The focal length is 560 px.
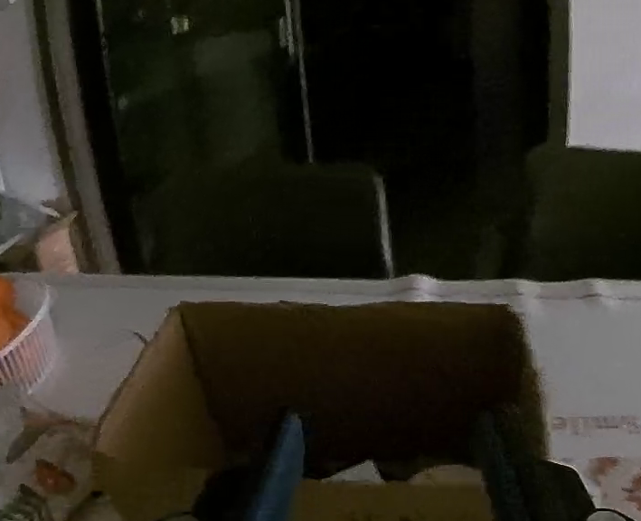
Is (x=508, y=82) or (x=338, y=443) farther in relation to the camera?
(x=508, y=82)

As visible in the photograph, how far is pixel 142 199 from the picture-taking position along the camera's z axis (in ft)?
6.10

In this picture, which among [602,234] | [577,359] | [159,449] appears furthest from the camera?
[602,234]

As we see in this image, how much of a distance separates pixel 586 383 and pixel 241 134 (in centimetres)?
138.5

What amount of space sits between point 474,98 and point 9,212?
1.55 meters

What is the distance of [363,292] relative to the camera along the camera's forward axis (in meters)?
0.67

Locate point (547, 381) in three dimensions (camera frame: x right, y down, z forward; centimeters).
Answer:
(21.1, 11.4, 48.4)

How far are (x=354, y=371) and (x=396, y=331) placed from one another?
0.04 m

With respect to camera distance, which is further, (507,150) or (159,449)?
(507,150)

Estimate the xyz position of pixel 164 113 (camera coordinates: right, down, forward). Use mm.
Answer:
(-507, -467, 1696)

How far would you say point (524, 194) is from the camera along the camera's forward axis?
0.81 metres

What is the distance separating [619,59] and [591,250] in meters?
0.74

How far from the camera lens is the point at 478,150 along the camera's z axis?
158.4 cm

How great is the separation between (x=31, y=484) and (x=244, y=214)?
502 millimetres

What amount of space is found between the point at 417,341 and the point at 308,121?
4.412ft

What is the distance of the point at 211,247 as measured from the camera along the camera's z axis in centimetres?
80.9

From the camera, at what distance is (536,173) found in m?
0.80

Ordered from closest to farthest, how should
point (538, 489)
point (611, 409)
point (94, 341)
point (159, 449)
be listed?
point (538, 489) → point (159, 449) → point (611, 409) → point (94, 341)

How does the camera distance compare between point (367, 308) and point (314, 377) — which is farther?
point (314, 377)

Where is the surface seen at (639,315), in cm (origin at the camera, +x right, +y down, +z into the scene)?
(35.7, 6.1, 55.2)

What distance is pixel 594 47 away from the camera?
120.0cm

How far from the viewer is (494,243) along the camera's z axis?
5.585ft

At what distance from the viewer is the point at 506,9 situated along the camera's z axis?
4.562ft
